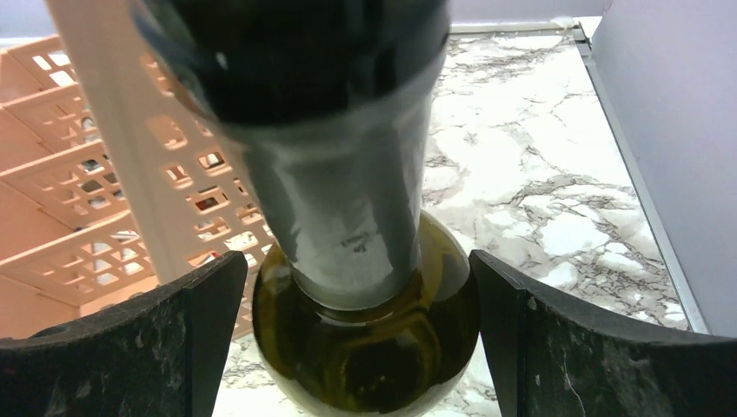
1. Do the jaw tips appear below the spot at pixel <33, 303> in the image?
No.
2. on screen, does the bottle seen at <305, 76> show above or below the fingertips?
Above.
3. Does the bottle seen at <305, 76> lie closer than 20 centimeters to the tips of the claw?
Yes.
